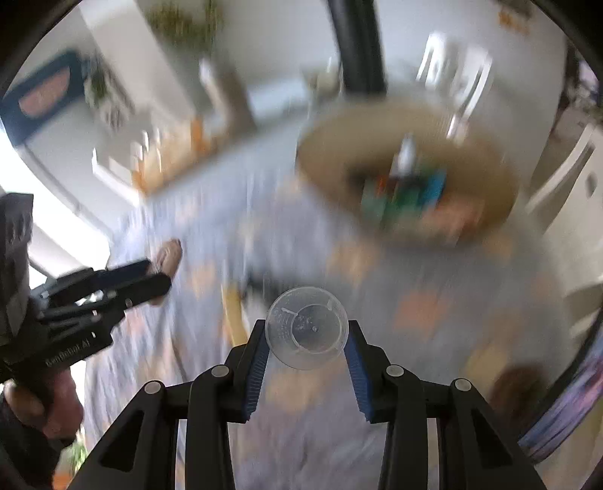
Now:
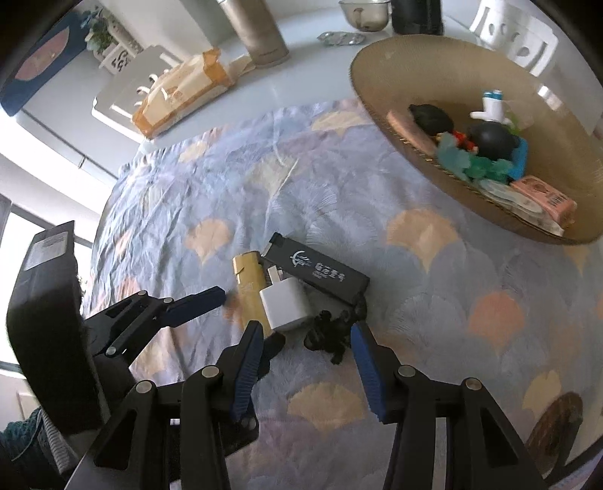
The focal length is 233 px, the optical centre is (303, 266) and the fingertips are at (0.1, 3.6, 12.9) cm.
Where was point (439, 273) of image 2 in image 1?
[367, 289]
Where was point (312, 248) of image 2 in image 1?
[276, 280]
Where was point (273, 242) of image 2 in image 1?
[249, 277]
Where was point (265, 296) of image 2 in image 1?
[245, 314]
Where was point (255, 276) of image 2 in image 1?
[237, 302]
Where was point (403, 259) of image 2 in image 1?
[339, 281]
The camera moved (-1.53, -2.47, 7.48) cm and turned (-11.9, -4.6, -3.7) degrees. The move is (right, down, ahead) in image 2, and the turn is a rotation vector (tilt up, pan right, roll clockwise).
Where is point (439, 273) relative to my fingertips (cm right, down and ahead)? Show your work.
Match in image 1: (367, 289)
Lens distortion: too large to triangulate
Estimated depth ≈ 14.6 cm
Right of the camera ≈ 9.6 cm
Down from the camera ≈ 0.5 cm
From the fingertips = (right, down, depth) - fingertips = (9.6, 0.5, 14.6) - (0.1, 3.6, 12.9) = (9.5, -3.1, 1.7) cm
Between the fingers? no
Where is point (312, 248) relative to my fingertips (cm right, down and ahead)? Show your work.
Match in image 1: (276, 280)
Lens distortion: small
Corrected for the turn = (276, 280) rotated by (11.9, 4.6, 3.7) degrees = (295, 230)
Shift in y = 230 - 248 = -18 px
Pixels from centre = 230 - 266 = -36 px
Depth = (focal length * move down - pixels from centre * move ahead) / shift = (233 * (-2.47) - (-36) * 7.48) / (-18) = (-575.51 - (-269.28)) / (-18) = -306.23 / (-18) = 17.0 cm
Right of the camera = (x - centre x) * depth / focal length = (312 - 303) * 17.0 / 233 = 0.7 cm
Down from the camera = (y - centre y) * depth / focal length = (248 - 266) * 17.0 / 233 = -1.3 cm
From the fingertips = (right, down, depth) - fingertips = (0.7, -1.3, 17.0) - (0.1, 3.6, 12.9) = (0.6, -4.9, 4.1) cm
Between the fingers? no
